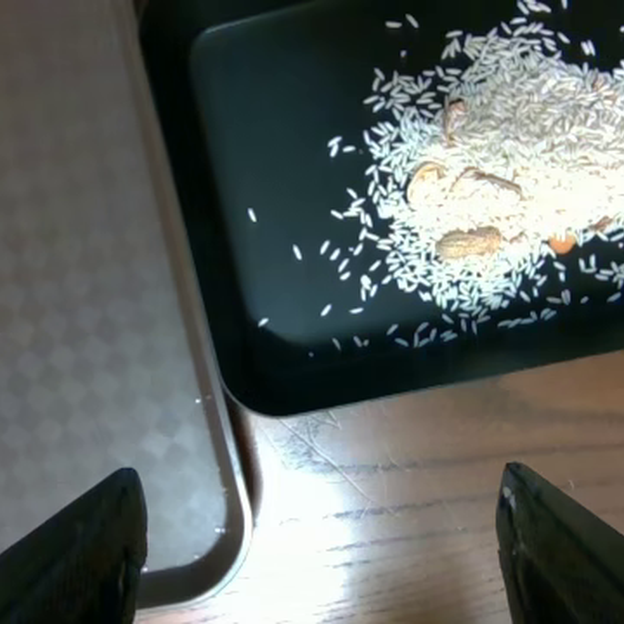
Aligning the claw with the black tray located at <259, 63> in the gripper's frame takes 2.5 cm left and 6.7 cm up.
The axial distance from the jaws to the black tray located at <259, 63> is 21.0 cm.
